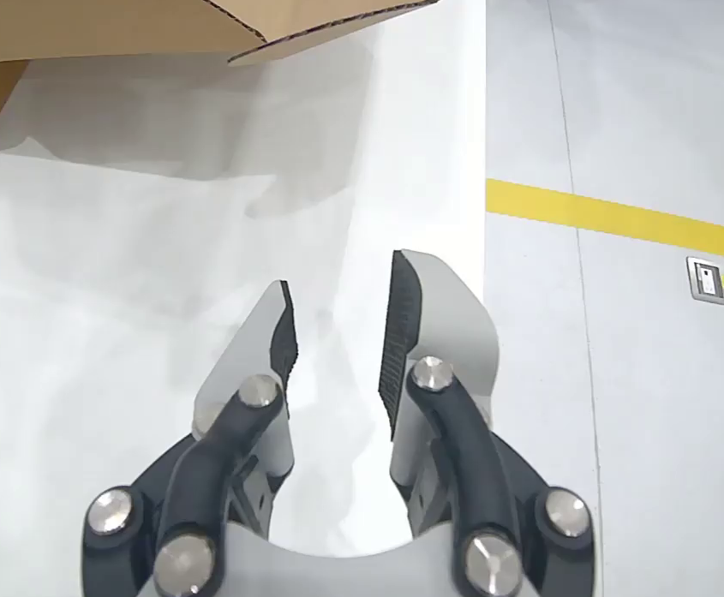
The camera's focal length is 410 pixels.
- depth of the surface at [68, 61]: 26.2 cm
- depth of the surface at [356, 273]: 25.0 cm
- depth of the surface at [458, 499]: 6.9 cm
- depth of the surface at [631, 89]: 119.7 cm
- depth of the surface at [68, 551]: 19.6 cm
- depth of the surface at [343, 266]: 25.0 cm
